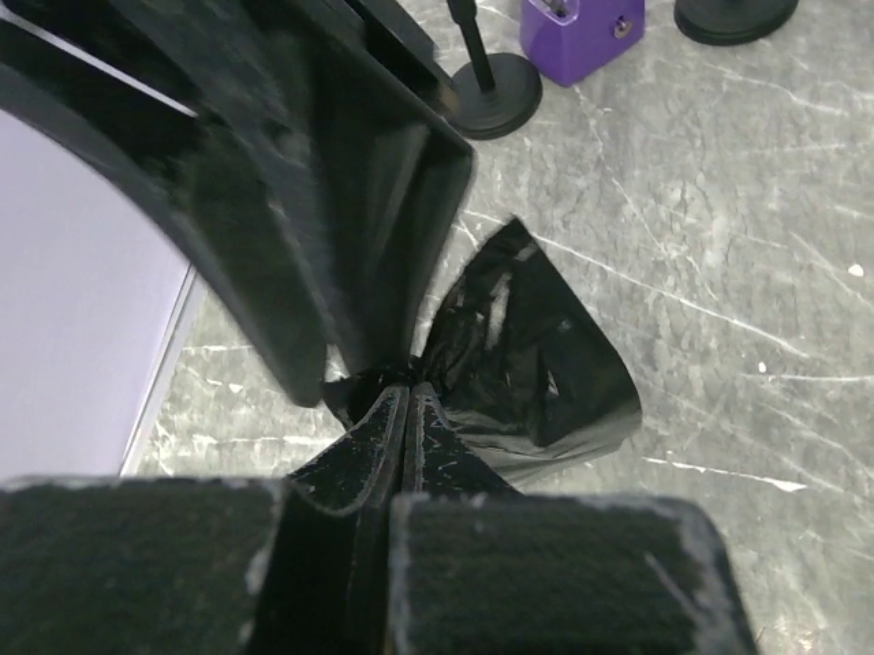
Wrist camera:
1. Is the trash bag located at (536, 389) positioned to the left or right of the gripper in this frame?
Right!
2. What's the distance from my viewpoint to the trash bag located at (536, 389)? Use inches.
Somewhere near 7.0 inches.
